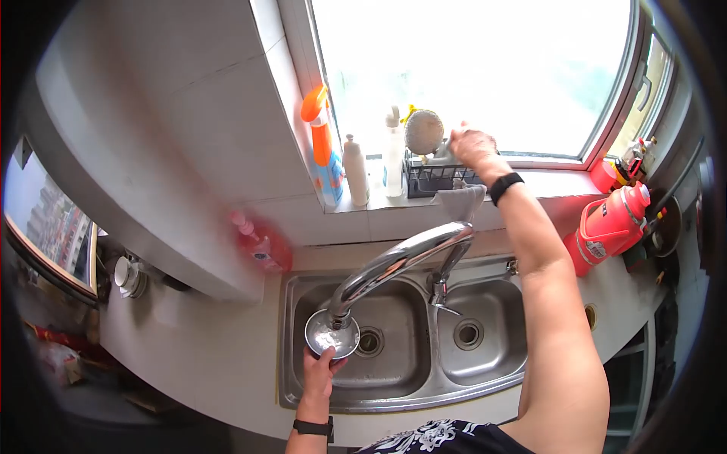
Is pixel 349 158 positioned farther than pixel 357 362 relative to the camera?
No

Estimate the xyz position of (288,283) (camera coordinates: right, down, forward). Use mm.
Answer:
(-211, 192, 636)

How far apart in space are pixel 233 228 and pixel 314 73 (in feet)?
1.310

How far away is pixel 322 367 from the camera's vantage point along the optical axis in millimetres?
377

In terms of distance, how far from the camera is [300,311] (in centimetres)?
61.4

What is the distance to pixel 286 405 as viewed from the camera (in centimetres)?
44.0

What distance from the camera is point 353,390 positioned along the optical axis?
0.562 metres

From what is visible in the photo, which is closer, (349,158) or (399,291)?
(349,158)

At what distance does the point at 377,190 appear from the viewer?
577 millimetres

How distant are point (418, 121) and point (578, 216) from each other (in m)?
0.640

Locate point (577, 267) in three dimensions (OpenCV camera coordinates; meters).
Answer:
(0.793, 0.184, 0.563)

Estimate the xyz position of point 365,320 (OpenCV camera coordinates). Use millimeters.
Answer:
(13, 355, 752)

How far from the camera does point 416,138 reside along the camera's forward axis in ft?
1.583

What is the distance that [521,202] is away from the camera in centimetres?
27.1

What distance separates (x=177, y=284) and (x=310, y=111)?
0.752 meters

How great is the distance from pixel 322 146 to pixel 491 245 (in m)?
0.561

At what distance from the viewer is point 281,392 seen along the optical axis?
47.1 cm

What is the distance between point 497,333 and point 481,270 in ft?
0.852

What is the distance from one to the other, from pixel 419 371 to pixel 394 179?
1.888ft

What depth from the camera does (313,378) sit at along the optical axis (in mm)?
357

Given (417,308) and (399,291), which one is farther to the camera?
(399,291)
